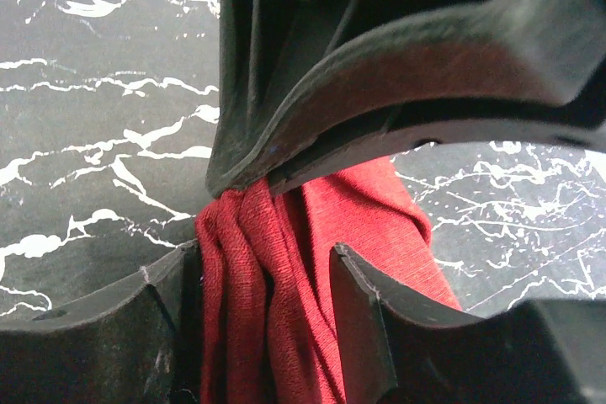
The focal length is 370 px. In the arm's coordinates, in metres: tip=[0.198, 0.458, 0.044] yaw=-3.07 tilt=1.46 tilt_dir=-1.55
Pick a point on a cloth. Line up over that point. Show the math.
Cloth: pixel (267, 236)
Spot straight below the gripper: (262, 248)
Error right in the picture ~ -0.010 m
Error up in the picture ~ -0.007 m (measured parallel to the ground, though from here the point appears above the landing spot)
Picture right, in the arm's axes = (cos(yaw), sin(yaw)) = (cos(-3.07), sin(-3.07)) = (-0.997, -0.072)
Picture up, in the arm's axes = (-sin(yaw), cos(yaw)) = (0.072, -0.997)
Move = error right * picture right + error up * picture up = -0.010 * (-0.997, -0.072) + (-0.007) * (0.072, -0.997) = (0.009, 0.008) m
New position = tip + move = (0.198, 0.458) + (0.009, 0.008) = (0.207, 0.466) m
Distance to move = sqrt(0.009**2 + 0.008**2) = 0.012 m
Lined up before the move (within 0.02 m)? 0.012 < 0.02, so yes
